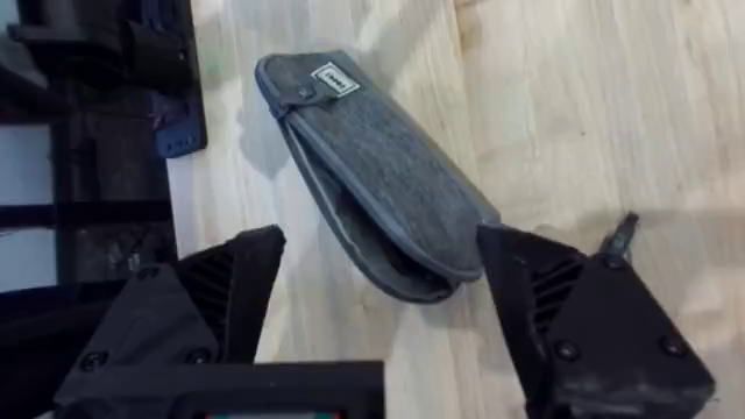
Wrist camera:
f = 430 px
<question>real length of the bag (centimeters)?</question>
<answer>21.9 cm</answer>
